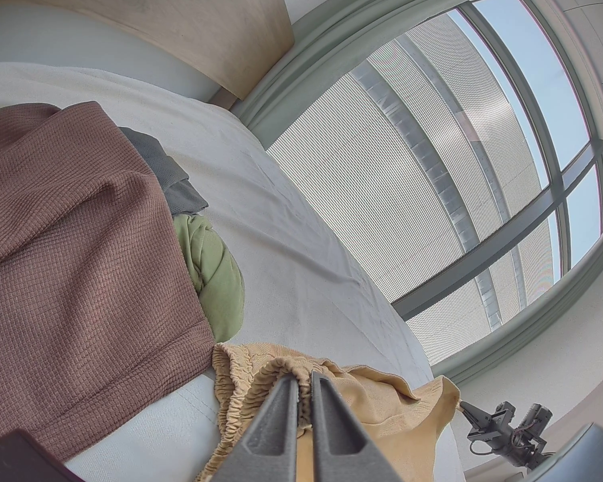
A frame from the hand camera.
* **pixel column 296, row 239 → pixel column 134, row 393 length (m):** 0.461
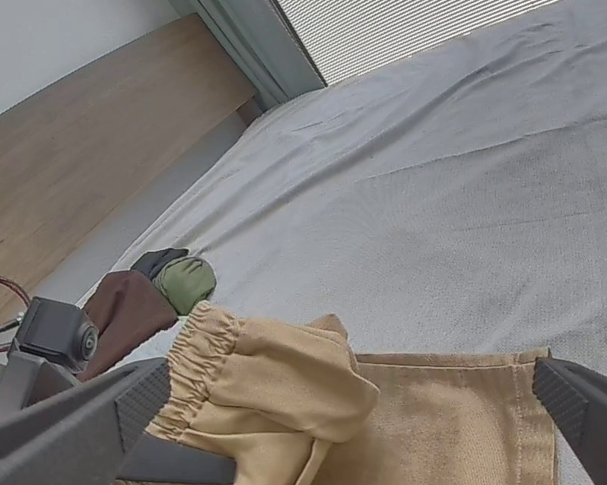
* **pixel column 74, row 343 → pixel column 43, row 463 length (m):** 0.163
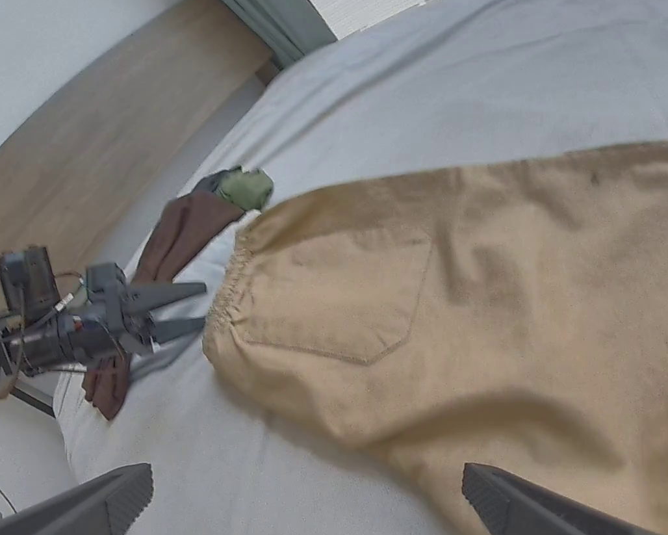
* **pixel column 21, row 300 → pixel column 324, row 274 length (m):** 0.292
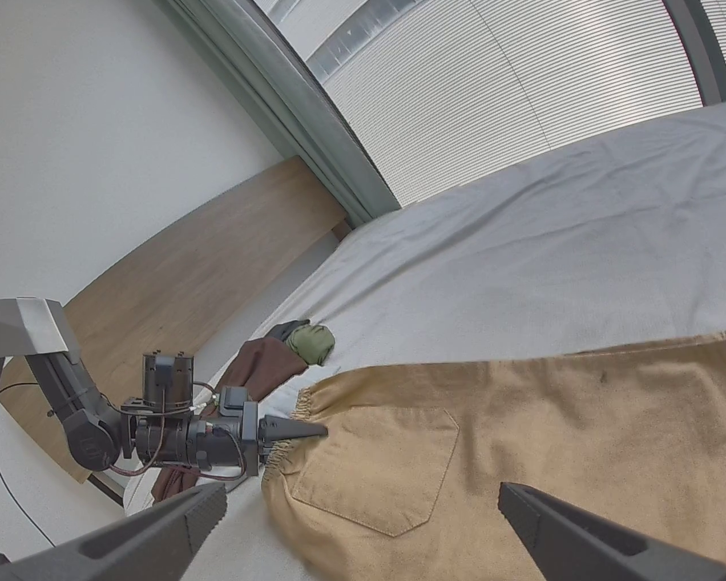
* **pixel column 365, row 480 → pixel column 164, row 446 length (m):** 0.209
